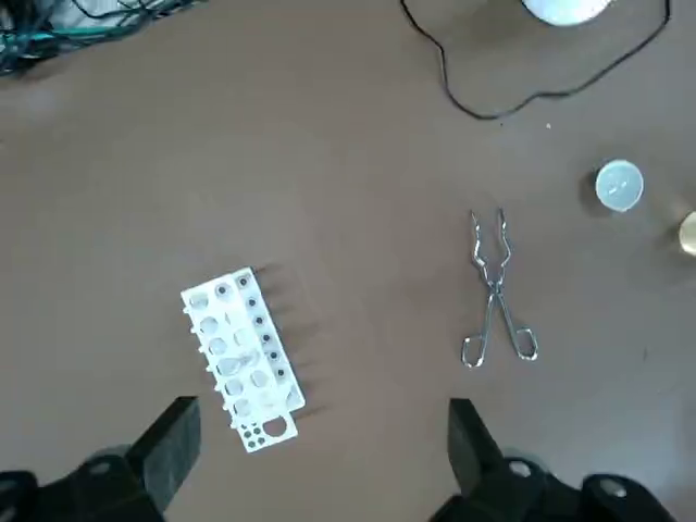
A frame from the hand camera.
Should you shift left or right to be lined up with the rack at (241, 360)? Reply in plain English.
I'm going with left.
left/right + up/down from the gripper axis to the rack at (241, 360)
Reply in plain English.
It's 13.3 cm left and 11.4 cm down in the gripper's frame.
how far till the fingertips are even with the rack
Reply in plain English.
Roughly 36.0 cm ahead of the tips.
